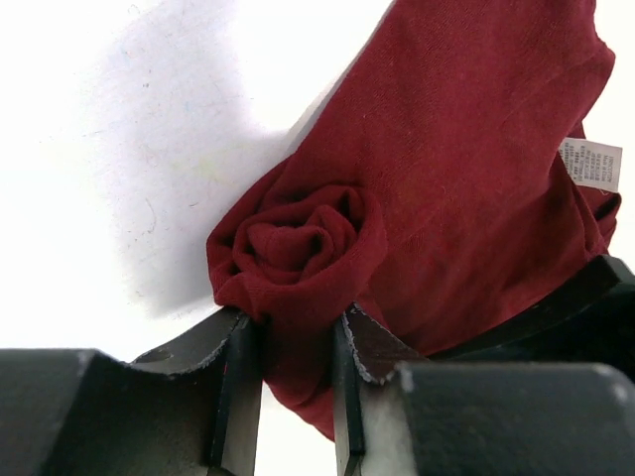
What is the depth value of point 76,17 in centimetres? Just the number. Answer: 9.7
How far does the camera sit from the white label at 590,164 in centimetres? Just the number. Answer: 20.3
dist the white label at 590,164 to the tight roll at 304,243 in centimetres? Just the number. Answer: 17.3
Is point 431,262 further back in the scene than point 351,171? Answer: yes
